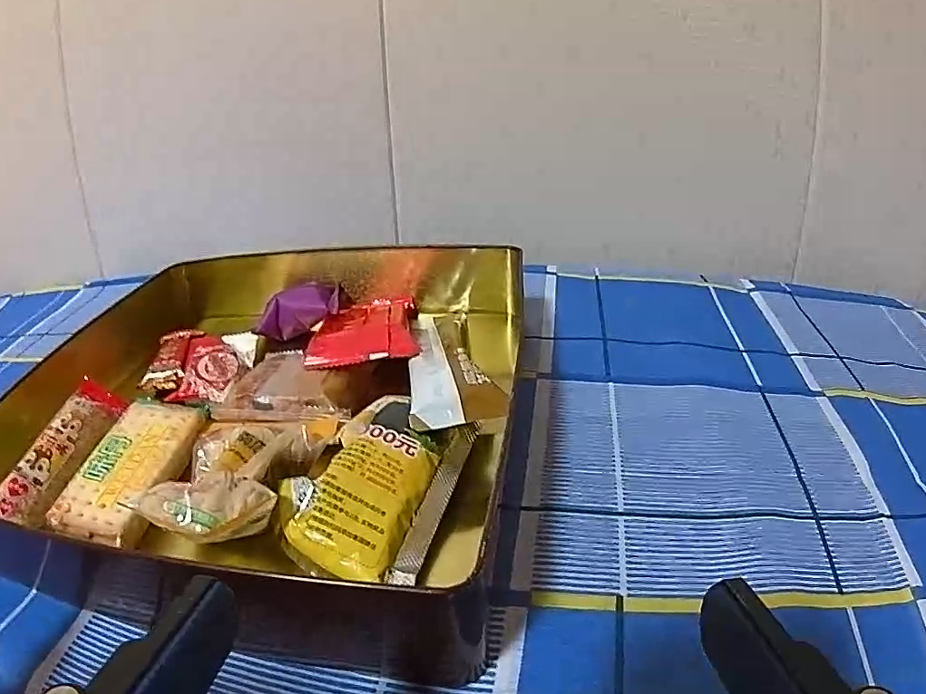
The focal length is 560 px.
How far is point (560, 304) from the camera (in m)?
0.403
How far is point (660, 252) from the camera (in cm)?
49.1
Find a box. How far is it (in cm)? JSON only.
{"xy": [414, 632], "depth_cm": 14.7}
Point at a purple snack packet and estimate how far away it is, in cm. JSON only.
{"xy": [302, 305], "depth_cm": 34.9}
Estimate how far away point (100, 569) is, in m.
0.156
